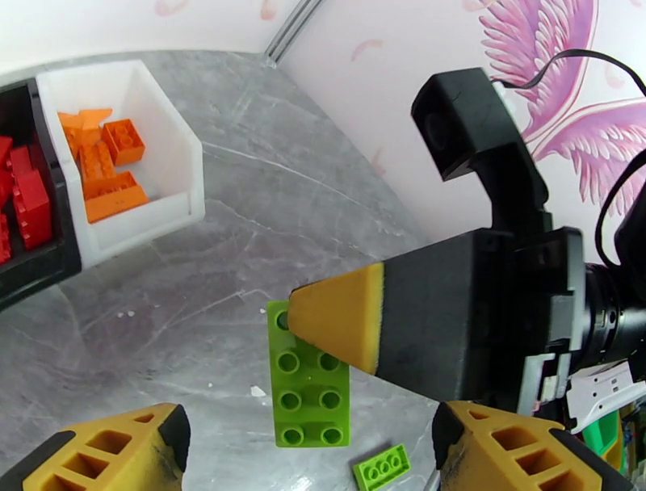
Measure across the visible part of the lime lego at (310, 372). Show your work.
True span ≈ 3.0 cm
Endpoints: (271, 375), (349, 371)
Apparent span = √((349 - 271)² + (375 - 371)²) = 78 px
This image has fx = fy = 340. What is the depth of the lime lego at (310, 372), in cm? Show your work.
Depth = focal length · true span / apparent span = 340 · 3.0 / 78 = 13.1 cm
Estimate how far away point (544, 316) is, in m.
0.086
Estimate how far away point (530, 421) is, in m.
0.066
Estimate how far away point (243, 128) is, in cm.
43.5
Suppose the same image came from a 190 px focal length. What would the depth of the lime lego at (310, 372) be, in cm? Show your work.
Depth = focal length · true span / apparent span = 190 · 3.0 / 78 = 7.3 cm
